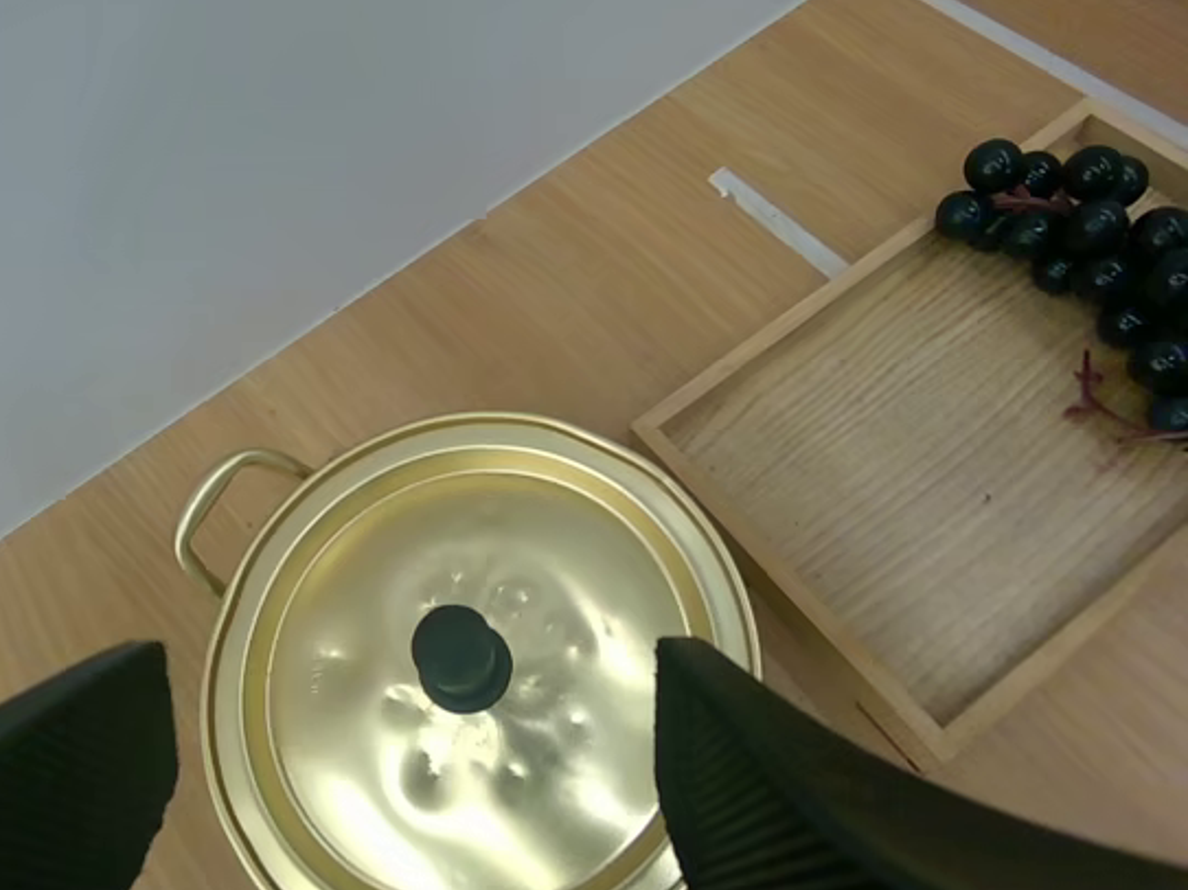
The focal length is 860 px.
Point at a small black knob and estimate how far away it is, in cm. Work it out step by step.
Pixel: (459, 652)
Opposite edges: (427, 692), (489, 630)
Span in pixels = √((489 - 427)² + (692 - 630)²) = 88 px
Real span ≈ 2.4 cm
Depth = focal length × real span / span in pixels = 860 × 2.4 / 88 = 23.5 cm
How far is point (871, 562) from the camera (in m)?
0.318
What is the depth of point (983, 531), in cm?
31.6
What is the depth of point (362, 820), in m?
0.246
